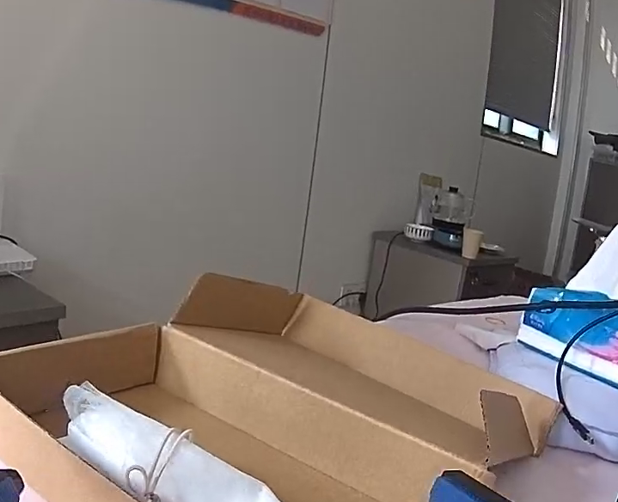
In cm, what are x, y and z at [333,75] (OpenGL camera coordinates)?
(9.3, 59.1, -211.0)

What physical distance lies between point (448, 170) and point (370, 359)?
236.1cm

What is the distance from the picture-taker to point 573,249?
3587 mm

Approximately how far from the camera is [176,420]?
1.400 feet

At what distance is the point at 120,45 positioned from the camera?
1499 mm

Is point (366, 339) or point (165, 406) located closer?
point (165, 406)

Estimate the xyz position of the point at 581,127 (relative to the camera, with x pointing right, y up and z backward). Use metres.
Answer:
(1.744, 0.811, -3.798)

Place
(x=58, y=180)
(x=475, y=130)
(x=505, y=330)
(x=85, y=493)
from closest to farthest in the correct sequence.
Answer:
(x=85, y=493) < (x=505, y=330) < (x=58, y=180) < (x=475, y=130)

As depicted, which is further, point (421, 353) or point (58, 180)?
point (58, 180)

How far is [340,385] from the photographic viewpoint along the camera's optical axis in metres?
0.45

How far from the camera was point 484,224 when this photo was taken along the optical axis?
3.18m

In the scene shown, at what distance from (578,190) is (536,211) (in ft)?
1.15

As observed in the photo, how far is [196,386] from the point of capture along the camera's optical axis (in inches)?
17.72

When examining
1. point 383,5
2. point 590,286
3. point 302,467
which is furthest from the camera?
point 383,5

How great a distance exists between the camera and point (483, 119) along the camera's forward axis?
116.28 inches

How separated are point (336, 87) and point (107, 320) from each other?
108.7cm

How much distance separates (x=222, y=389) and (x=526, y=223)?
11.172 feet

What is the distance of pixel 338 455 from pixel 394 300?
1990 mm

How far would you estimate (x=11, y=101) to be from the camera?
4.328 feet

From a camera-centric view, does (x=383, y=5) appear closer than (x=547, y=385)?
No

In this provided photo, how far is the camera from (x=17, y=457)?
1.025ft

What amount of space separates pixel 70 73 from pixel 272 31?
0.68m

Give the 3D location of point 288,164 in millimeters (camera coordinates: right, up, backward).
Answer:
(-62, 275, -2037)
